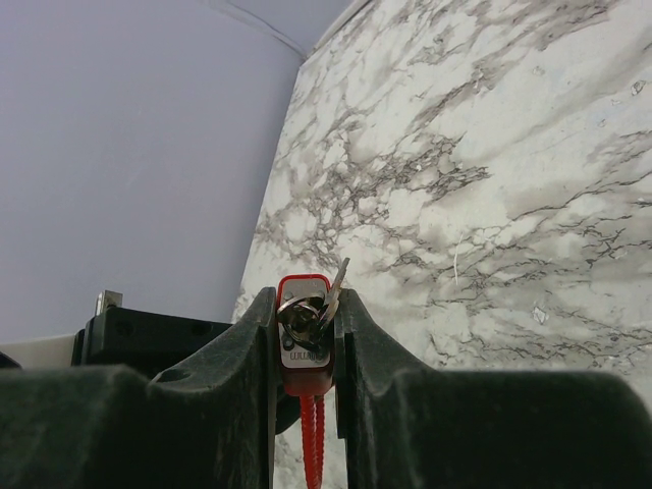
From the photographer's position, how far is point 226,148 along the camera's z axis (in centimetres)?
78.9

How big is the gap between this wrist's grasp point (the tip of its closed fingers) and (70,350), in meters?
0.12

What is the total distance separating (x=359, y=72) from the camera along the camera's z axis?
570 mm

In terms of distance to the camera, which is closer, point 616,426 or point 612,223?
point 616,426

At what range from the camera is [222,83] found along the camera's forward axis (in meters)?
0.78

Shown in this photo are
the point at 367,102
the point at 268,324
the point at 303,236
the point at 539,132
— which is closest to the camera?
the point at 268,324

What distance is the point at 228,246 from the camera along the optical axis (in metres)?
0.80

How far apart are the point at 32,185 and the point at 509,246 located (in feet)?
2.33

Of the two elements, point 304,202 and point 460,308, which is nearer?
point 460,308

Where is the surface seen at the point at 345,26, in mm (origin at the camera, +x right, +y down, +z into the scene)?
(30, -366, 665)

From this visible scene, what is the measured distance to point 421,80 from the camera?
42.7cm

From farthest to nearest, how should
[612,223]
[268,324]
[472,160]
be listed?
[472,160] > [612,223] > [268,324]

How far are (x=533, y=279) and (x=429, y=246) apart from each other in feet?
0.34

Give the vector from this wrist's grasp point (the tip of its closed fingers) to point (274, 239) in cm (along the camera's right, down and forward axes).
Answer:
(-8.3, -2.9, 52.8)

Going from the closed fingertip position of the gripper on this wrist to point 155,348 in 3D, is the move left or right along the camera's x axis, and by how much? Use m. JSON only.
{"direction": "left", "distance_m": 0.071}

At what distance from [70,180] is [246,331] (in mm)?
708

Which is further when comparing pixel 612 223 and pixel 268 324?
pixel 612 223

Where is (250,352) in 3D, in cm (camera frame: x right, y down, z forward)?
(-1.7, 2.3, 8.7)

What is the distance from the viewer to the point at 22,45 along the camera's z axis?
0.63 metres

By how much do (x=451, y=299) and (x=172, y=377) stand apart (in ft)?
0.89

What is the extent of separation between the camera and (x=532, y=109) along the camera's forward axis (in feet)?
0.95

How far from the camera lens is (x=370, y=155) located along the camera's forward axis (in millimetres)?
478

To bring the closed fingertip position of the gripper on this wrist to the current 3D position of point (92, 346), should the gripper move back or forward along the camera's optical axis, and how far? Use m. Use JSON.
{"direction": "forward", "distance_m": 0.024}

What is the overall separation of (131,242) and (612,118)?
2.319 feet

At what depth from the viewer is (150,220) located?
2.379 ft

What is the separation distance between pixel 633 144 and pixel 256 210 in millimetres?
677

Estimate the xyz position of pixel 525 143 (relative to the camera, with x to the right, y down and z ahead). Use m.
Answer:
(0.143, -0.075, 0.289)
